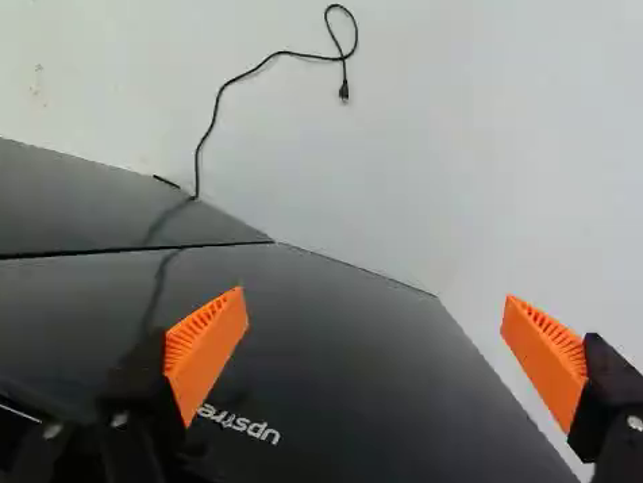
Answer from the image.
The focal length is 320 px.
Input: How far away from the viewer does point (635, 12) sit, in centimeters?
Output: Depth: 74.4cm.
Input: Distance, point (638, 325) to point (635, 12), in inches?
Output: Close to 35.1in.
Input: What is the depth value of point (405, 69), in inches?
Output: About 35.2in from the camera.
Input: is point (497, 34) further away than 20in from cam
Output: Yes
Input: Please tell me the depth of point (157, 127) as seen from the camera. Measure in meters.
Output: Around 1.052m.
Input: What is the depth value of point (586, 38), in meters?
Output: 0.779m.
